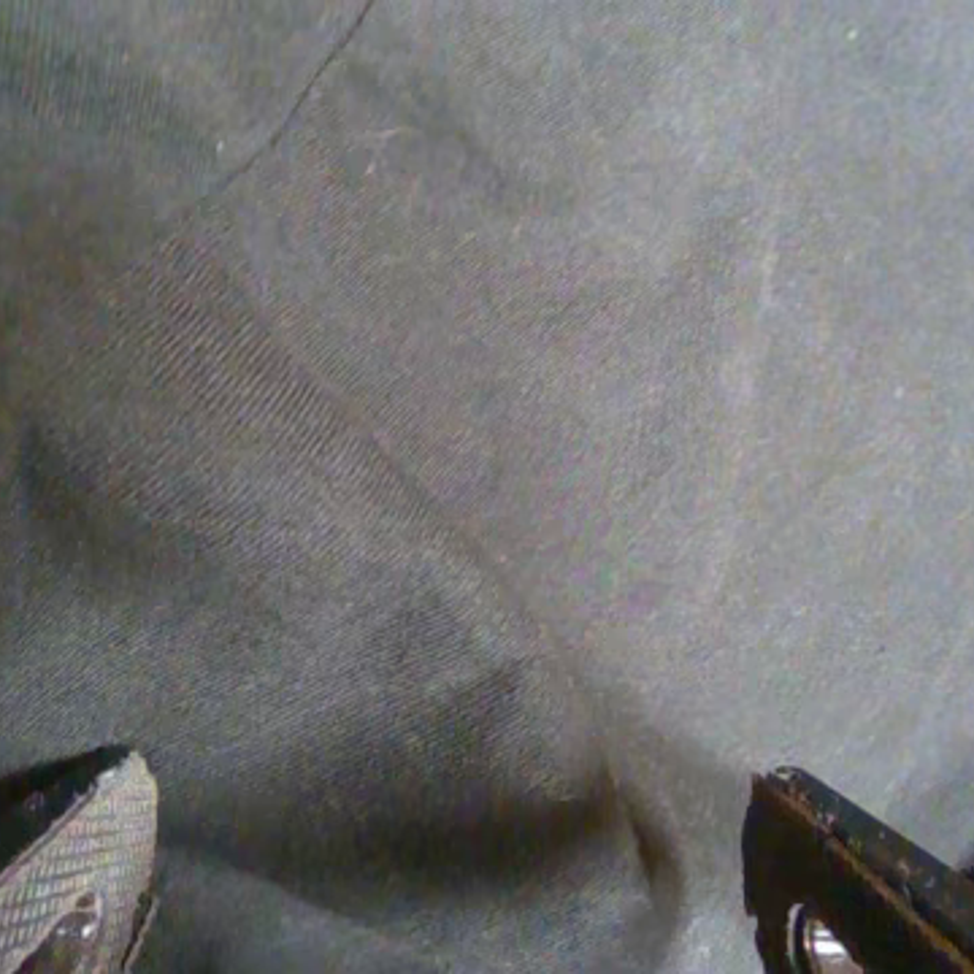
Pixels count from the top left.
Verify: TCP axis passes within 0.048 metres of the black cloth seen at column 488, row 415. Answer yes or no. Yes.
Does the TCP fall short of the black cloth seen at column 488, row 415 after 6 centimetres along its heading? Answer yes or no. No.
